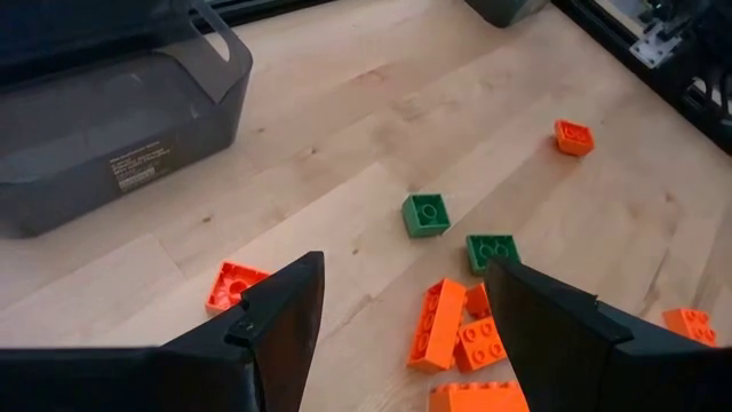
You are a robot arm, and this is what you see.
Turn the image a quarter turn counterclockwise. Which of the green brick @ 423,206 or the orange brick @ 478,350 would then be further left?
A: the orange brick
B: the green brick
B
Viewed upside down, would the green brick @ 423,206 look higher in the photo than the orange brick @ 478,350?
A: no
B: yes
A
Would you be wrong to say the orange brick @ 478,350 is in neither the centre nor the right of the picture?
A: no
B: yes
B
